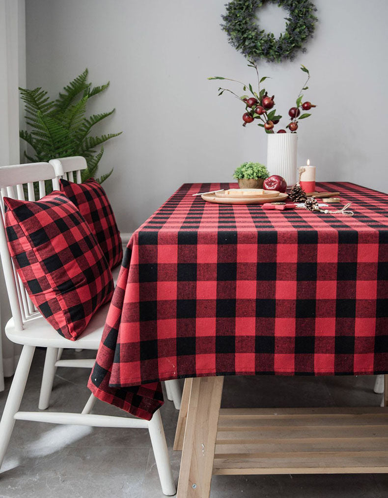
the plaid throw pillow at (58, 260) depth: 2.16 meters.
depth to the wooden plate at (244, 201): 2.34 meters.
pixel (345, 75) depth from viewpoint: 3.47 meters.
the white fluted vase at (283, 155) distance from lens: 2.89 meters.
camera depth of the lit candle at (307, 178): 2.66 meters.
camera-to-pixel (77, 246) distance: 2.22 meters.
pixel (148, 16) vs pixel (85, 254) depth delta: 1.22 meters.
